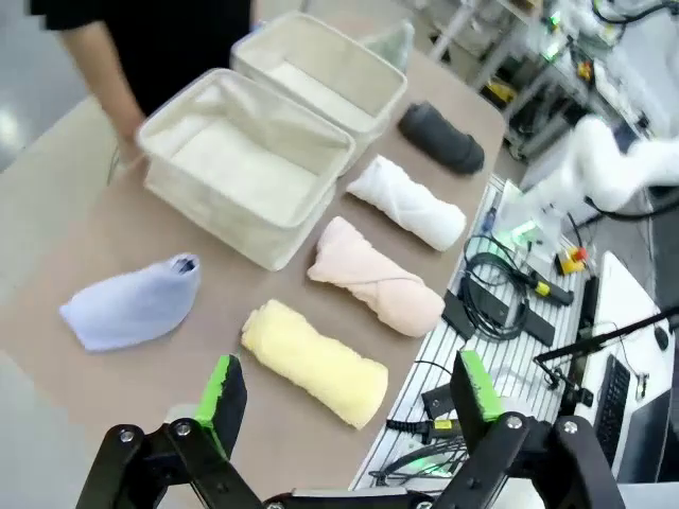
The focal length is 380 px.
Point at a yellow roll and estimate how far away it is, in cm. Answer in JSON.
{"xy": [345, 381], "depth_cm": 50.6}
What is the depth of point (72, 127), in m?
1.45
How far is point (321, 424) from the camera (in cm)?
53.7
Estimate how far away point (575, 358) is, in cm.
92.5
